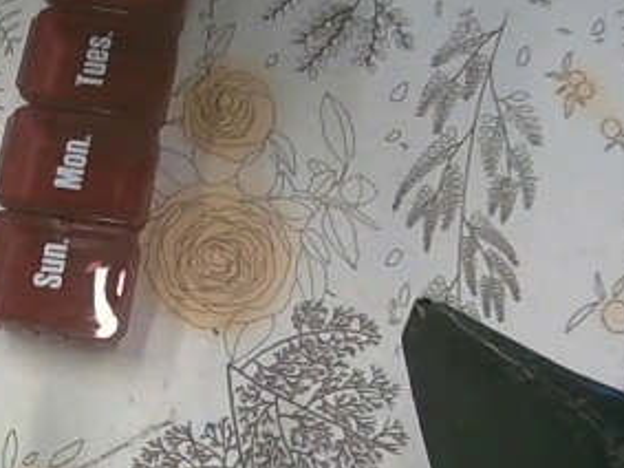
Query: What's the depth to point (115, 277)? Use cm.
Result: 20.4
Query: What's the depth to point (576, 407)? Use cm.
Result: 10.2
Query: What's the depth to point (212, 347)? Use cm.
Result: 22.4
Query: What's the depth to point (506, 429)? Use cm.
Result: 11.3
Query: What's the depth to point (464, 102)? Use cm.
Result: 25.0
